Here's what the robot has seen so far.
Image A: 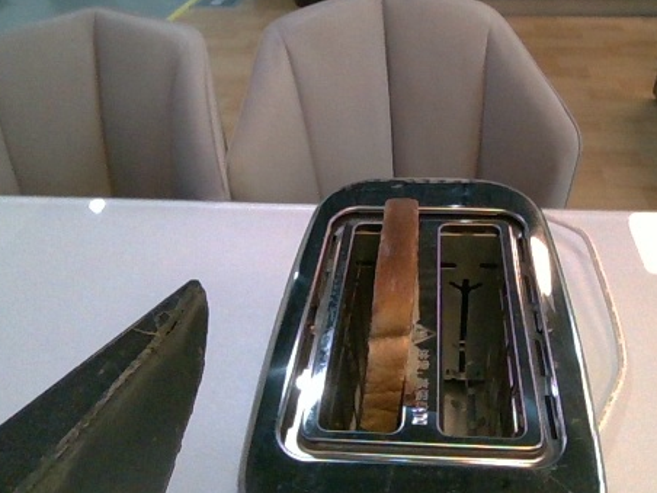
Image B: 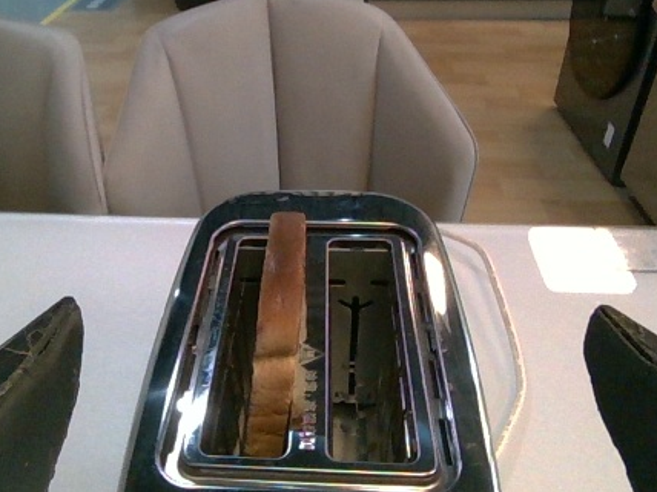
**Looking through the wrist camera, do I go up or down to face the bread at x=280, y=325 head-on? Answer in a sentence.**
That's a move down.

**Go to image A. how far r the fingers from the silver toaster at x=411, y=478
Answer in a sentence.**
I estimate 159 mm.

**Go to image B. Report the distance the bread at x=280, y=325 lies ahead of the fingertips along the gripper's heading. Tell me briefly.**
Roughly 125 mm ahead of the tips.

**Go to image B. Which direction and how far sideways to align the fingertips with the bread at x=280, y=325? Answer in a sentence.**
That's 9 mm to the left.

